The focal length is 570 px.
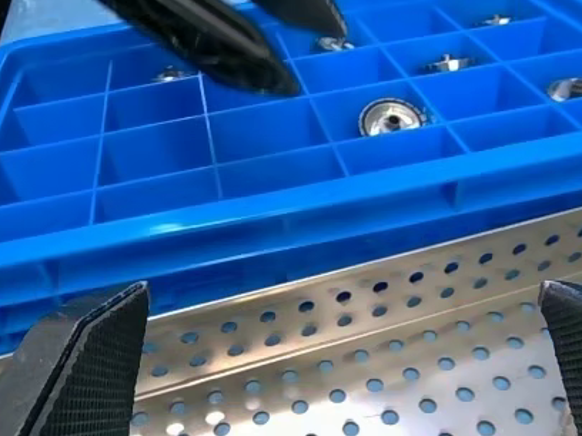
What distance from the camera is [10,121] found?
30.8cm

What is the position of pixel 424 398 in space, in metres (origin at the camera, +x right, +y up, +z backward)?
(0.049, -0.066, -0.204)

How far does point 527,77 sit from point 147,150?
0.209 m

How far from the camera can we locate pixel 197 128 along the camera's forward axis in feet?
0.948

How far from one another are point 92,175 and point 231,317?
133 millimetres

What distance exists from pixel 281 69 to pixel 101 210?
0.102m

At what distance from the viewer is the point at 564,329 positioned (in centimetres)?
9.5

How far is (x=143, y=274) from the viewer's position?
0.206 meters

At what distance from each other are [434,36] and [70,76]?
0.743 ft

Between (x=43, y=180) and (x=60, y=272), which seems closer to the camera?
(x=60, y=272)

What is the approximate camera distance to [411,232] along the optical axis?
226mm

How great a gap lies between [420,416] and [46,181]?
21.2 centimetres

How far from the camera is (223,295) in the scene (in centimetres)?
22.4

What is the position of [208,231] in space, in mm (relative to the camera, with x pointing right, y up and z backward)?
(-30, -5, -206)

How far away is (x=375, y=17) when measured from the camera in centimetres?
37.3

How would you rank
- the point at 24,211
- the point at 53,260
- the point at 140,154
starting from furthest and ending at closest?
the point at 140,154 → the point at 24,211 → the point at 53,260

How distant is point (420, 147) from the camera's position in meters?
0.269

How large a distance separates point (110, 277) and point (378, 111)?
0.159m

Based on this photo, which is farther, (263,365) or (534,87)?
(534,87)

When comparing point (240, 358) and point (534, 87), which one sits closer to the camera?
point (240, 358)

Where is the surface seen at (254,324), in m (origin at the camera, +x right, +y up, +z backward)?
(-0.013, -0.039, -0.205)

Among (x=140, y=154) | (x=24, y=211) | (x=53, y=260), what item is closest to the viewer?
(x=53, y=260)

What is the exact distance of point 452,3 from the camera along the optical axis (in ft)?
1.253
